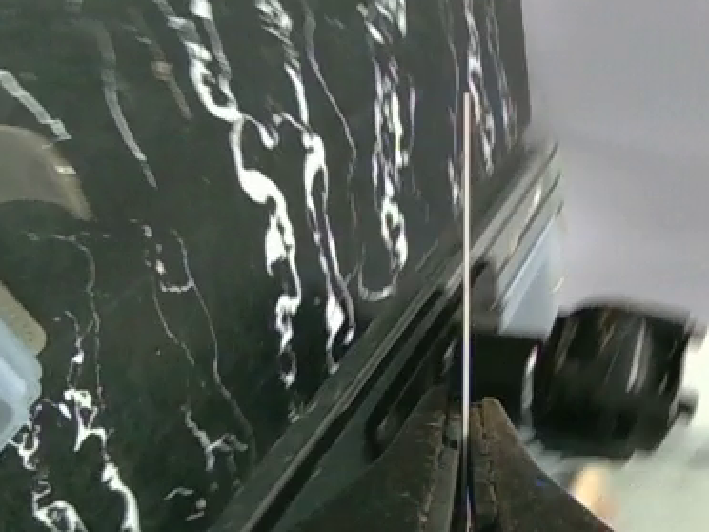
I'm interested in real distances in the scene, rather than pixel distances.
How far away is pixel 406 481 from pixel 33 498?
18.7 centimetres

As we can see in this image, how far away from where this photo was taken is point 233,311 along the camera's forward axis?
333mm

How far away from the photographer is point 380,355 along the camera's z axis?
450mm

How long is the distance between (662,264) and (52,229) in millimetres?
604

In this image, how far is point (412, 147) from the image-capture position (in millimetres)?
474

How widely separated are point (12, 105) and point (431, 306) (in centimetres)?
31.4

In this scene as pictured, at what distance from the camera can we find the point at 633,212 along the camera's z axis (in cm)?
71.8

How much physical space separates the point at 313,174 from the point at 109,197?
0.124m

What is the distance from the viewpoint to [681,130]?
2.163 ft

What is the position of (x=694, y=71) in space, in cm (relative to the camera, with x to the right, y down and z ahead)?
(27.0, -15.5, 62.9)

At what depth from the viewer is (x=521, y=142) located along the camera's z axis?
66.3 centimetres

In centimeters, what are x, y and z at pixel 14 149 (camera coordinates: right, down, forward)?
(-9.0, -3.1, 24.0)

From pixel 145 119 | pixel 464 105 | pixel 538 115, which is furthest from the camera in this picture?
pixel 538 115

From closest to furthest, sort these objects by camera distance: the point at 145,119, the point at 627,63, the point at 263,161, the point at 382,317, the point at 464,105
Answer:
the point at 145,119 < the point at 263,161 < the point at 382,317 < the point at 464,105 < the point at 627,63

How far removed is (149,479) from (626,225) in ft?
1.804

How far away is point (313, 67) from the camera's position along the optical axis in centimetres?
37.7

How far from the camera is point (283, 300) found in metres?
0.364

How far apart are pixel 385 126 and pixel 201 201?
6.16 inches

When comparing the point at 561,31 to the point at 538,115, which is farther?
the point at 538,115

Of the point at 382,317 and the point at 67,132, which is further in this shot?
the point at 382,317

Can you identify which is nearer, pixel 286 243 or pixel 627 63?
pixel 286 243

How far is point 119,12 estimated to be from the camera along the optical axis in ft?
0.900

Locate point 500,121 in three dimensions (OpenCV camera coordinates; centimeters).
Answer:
(11.0, -10.8, 61.2)
